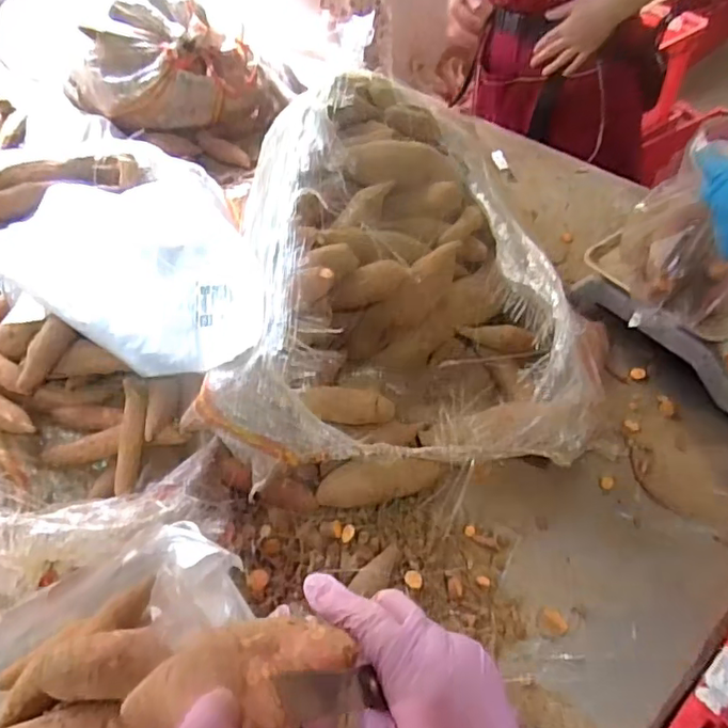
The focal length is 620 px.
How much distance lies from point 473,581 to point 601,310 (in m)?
0.442

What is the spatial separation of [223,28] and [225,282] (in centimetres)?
75.8

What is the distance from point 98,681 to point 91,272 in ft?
1.638

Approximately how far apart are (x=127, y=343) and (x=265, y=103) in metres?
0.782

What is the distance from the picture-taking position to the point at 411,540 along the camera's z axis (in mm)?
690

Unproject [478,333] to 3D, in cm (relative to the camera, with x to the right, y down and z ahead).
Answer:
(14.7, -3.9, 79.4)

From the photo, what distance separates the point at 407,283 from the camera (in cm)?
75.9

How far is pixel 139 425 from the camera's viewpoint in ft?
2.371

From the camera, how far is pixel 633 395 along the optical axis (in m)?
0.819

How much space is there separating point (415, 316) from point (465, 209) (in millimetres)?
173

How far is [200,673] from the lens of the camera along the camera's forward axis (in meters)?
0.303

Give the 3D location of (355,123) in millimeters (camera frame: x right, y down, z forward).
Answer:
(-13, -376, 968)

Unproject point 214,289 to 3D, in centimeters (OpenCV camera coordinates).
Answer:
(-18.0, -8.9, 74.2)

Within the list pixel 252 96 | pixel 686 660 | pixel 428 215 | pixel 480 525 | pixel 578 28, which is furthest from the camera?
pixel 252 96

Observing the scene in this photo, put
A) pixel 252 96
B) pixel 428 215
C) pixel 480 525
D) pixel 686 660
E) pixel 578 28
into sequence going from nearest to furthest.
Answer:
1. pixel 686 660
2. pixel 480 525
3. pixel 428 215
4. pixel 578 28
5. pixel 252 96

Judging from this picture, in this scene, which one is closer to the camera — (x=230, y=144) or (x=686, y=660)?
(x=686, y=660)

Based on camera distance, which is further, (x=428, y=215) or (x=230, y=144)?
(x=230, y=144)

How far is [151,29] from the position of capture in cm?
114.8

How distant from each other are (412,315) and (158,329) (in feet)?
1.014

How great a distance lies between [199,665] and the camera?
305 millimetres

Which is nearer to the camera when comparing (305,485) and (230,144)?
(305,485)

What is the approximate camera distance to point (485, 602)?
64.5 centimetres

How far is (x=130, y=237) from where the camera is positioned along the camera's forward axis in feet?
2.611
